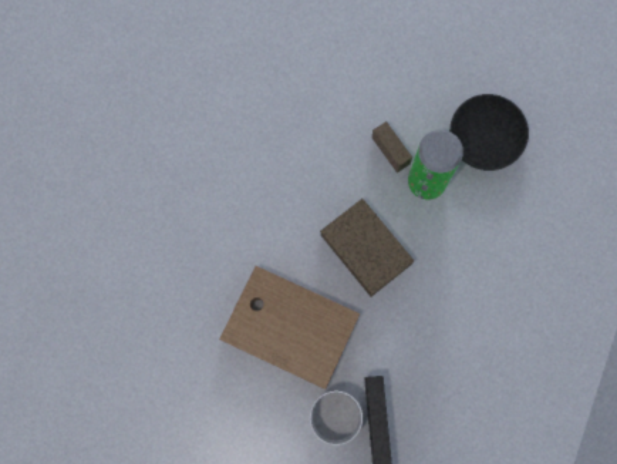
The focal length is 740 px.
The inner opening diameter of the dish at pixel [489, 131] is 100 mm.
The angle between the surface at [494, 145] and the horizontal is 0 degrees.
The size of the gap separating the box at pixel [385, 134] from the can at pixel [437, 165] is 6 mm.
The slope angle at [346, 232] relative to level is 0 degrees.
